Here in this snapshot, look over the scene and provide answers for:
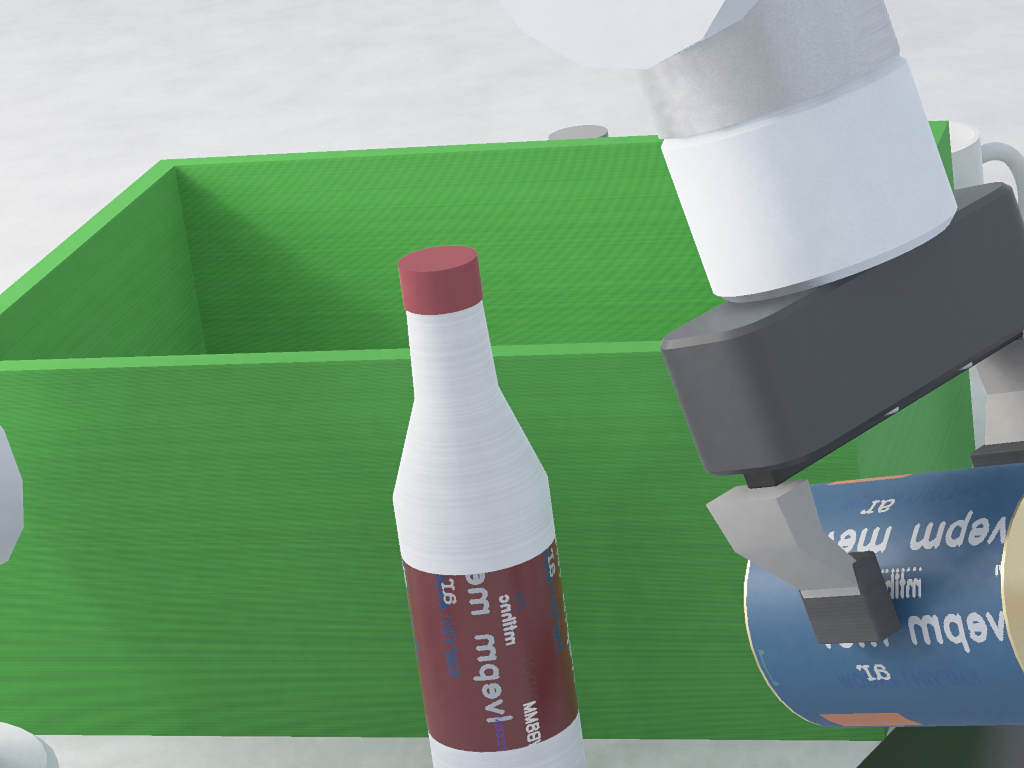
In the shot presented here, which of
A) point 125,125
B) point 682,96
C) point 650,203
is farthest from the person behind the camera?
point 125,125

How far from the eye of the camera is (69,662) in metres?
1.334

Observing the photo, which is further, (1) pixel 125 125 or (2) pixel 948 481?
(1) pixel 125 125

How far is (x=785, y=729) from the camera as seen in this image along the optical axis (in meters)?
1.256

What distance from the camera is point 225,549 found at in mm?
1293

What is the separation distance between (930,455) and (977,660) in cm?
53.2

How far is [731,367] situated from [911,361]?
0.060 metres

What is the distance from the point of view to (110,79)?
2468mm

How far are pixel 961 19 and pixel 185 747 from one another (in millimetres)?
1170

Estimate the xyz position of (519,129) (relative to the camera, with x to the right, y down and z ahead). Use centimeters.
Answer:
(0.5, -17.9, 217.4)

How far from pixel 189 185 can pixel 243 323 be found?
7.6cm

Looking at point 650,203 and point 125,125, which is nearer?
point 650,203

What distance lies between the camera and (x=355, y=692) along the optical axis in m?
1.302

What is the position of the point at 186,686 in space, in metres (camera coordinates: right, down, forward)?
(-0.139, 0.129, 1.323)

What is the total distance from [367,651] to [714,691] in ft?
0.484

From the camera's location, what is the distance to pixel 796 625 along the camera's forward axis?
0.899 m

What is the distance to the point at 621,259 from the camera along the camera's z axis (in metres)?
1.512

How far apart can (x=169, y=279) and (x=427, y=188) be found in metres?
0.138

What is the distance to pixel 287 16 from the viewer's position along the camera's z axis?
2.597 meters

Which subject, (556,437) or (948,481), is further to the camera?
(556,437)

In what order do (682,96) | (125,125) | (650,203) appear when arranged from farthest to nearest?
(125,125), (650,203), (682,96)

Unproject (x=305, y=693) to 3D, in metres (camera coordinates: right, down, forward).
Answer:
(-0.087, 0.131, 1.309)

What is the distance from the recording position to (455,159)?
1.515 metres
